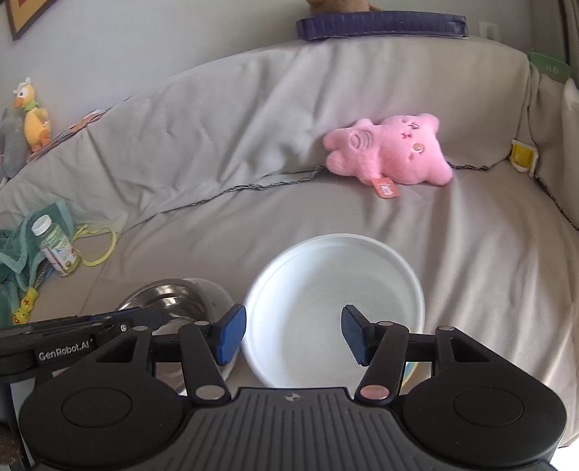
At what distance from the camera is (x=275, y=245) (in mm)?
444

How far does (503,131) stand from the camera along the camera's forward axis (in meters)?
0.480

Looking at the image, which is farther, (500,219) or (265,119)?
(265,119)

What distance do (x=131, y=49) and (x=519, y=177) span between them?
107.4cm

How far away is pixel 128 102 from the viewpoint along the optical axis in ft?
1.691

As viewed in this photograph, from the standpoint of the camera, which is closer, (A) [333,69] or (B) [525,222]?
(B) [525,222]

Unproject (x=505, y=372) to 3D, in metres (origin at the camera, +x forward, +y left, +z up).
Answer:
(0.051, -0.058, -0.036)

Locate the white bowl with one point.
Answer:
(334, 310)

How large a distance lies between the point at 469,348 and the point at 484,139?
2.089 ft

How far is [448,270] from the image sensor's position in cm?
32.6

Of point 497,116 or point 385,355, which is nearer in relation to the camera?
point 385,355

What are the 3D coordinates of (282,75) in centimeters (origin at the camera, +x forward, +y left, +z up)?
(47.7, 1.4, 31.0)

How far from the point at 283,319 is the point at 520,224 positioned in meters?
0.418

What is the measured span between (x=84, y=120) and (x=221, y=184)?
508 millimetres

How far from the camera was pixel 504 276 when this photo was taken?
0.299 meters

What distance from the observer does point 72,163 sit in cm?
58.5

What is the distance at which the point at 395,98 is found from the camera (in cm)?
49.4

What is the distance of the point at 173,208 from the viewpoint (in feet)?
2.026
